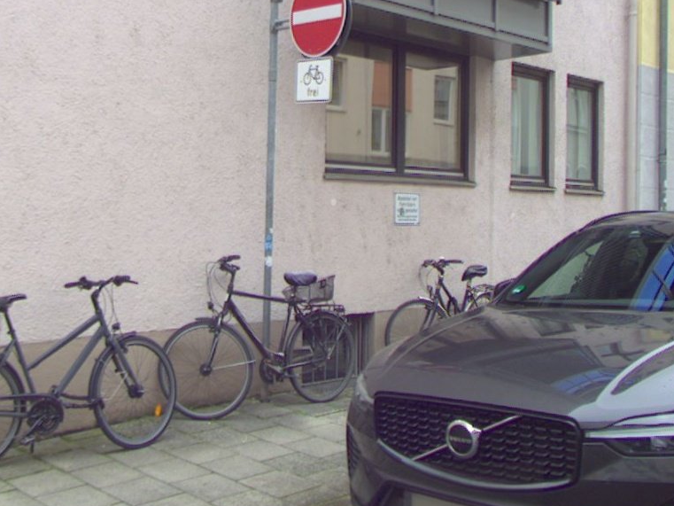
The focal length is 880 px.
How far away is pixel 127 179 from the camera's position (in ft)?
20.2

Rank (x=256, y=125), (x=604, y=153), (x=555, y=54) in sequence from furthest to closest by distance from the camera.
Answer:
(x=604, y=153), (x=555, y=54), (x=256, y=125)

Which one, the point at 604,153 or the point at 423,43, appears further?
the point at 604,153

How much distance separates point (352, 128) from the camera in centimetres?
852

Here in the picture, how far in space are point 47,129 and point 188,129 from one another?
1226 mm

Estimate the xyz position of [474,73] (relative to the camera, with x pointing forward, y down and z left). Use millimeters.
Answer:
(9365, -1787, -1388)

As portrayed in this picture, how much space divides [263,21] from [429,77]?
2844 mm

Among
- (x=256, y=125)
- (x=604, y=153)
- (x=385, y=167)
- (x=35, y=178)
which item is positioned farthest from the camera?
(x=604, y=153)

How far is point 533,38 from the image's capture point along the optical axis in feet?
29.2

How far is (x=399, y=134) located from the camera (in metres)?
8.53

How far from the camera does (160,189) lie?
6.37 meters

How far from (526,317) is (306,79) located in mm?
20938

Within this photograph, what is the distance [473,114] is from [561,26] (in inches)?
81.8

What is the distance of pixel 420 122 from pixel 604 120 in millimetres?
3320

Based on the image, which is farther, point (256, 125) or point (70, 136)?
point (256, 125)

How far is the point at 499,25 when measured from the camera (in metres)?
8.39

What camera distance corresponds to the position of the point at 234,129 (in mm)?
6922

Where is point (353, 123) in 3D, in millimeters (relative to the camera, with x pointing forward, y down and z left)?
(8508, -1194, -141)

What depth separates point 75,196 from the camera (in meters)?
5.85

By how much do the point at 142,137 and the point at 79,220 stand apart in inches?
30.5

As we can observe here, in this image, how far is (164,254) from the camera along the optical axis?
21.1ft

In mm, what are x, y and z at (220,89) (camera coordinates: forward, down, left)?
(6787, -1229, 915)

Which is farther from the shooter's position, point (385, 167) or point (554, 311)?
point (385, 167)
